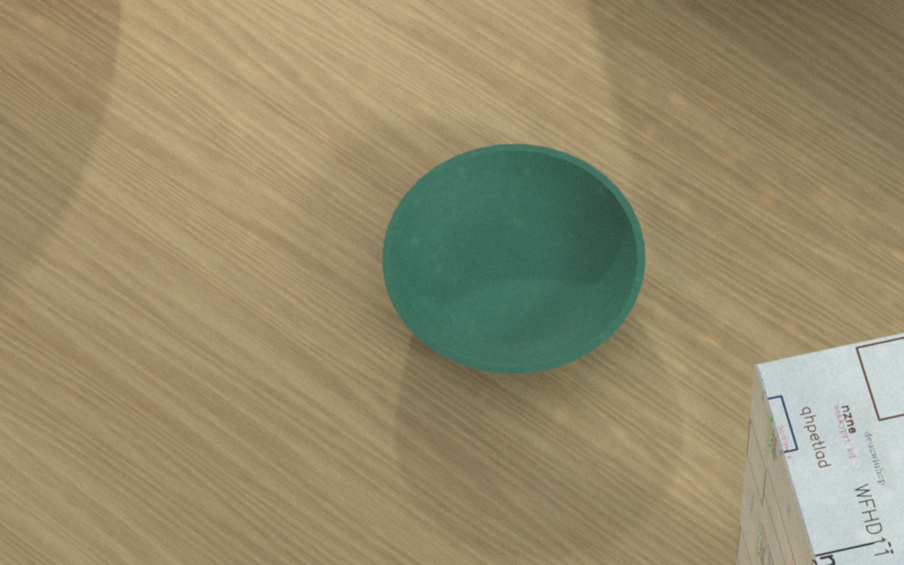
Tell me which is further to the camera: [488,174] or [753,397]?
[488,174]

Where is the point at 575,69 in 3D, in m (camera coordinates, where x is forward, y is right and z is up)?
(1.425, 0.047, 0.081)

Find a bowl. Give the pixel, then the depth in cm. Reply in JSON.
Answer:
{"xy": [513, 258], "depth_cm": 138.1}

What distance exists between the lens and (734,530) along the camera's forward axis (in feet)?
4.365

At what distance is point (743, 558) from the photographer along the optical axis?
1224mm

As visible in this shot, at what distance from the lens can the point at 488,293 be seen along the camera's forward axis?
137.5cm

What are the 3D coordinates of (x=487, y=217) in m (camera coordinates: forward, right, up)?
(1.389, 0.013, 0.024)

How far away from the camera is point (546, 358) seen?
1352 mm

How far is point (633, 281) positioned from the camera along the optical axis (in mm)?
1357

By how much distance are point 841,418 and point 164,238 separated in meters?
0.368

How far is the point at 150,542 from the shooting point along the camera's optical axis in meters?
1.335

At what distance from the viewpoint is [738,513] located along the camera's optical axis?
1.334 meters

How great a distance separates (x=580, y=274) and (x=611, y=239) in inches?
0.67

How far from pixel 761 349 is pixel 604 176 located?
0.283 feet

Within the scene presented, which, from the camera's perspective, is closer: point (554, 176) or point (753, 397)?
point (753, 397)

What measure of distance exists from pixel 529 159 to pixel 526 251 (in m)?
0.034

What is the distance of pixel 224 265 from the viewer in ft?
4.554
